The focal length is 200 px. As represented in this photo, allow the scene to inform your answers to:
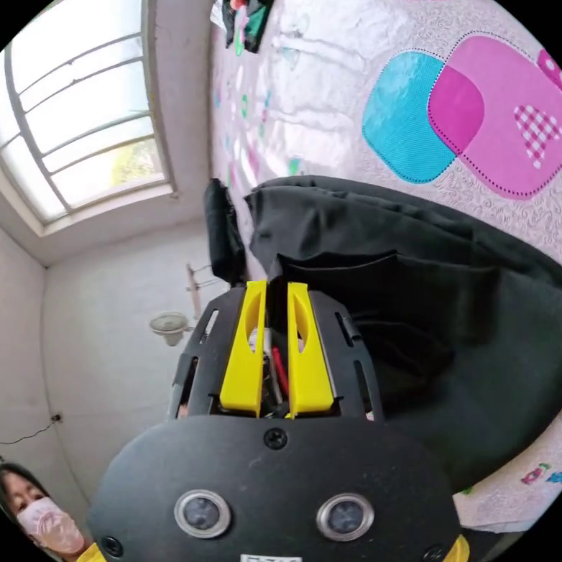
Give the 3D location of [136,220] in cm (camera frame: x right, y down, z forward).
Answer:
(-149.3, -63.1, 169.7)

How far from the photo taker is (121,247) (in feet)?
5.98

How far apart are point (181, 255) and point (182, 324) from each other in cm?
126.0

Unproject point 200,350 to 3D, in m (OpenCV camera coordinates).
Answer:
(-0.031, 0.027, 0.072)

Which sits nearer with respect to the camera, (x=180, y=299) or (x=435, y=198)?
(x=435, y=198)

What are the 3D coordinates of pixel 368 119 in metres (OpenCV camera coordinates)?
(0.097, -0.173, 0.165)

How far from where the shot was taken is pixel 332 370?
0.224ft

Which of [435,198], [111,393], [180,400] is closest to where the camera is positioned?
[180,400]

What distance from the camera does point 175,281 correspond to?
188.8 centimetres

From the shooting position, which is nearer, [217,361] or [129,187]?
[217,361]

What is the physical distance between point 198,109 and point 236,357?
1.75 m

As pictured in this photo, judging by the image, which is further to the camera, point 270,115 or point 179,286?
point 179,286

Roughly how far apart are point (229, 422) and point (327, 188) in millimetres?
262

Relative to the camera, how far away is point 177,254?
198.0 centimetres

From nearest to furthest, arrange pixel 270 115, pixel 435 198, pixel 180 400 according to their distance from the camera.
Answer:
1. pixel 180 400
2. pixel 435 198
3. pixel 270 115

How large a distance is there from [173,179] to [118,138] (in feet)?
2.10

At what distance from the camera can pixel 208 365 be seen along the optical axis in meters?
0.07

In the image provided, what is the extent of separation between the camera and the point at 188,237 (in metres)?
2.07

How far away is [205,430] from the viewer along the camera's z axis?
1.69 inches

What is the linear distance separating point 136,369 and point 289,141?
218.0 cm

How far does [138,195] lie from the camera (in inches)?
60.10

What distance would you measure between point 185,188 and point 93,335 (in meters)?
1.81

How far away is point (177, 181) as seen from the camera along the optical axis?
1.58m
